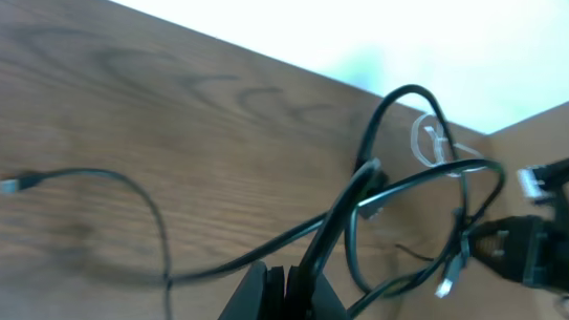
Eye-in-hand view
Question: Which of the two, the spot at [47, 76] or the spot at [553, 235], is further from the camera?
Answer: spot at [47, 76]

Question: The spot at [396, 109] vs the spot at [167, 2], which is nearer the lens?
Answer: spot at [167, 2]

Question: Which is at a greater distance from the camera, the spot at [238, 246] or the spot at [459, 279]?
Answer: spot at [459, 279]

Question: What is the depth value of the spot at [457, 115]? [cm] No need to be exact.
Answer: 88

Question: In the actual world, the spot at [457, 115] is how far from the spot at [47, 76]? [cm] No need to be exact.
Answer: 88

